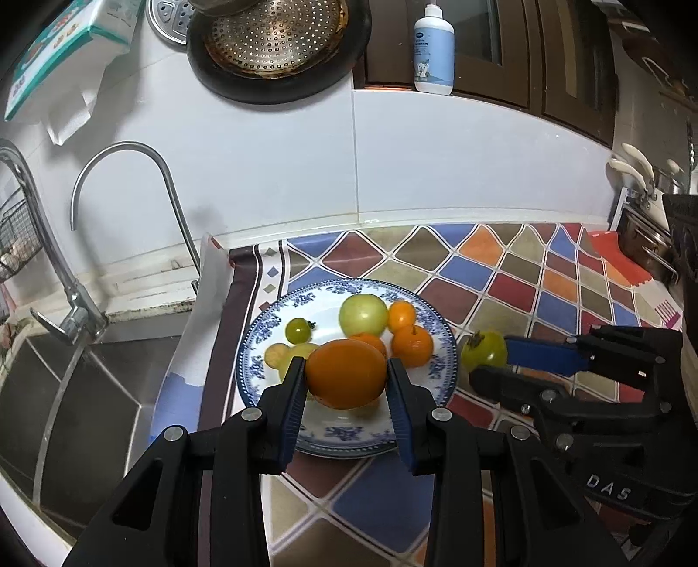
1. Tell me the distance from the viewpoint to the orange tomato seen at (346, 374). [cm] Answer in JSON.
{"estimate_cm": 10.5}
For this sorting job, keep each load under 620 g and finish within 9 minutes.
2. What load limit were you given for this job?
Under 620 g
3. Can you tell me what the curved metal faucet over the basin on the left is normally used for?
Running water for washing
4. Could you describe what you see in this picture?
A kitchen counter with a diamond-patterned covering holds a blue-and-white plate of green, yellow and orange produce, with a sink on the left, pans on the wall and two black grippers in view.
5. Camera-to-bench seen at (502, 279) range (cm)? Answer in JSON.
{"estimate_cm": 35.1}
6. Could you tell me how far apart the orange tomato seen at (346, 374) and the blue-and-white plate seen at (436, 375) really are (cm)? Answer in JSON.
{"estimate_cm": 15.7}
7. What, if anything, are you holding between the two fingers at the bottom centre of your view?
I am holding a smooth, oval orange fruit or vegetable between my fingertips.
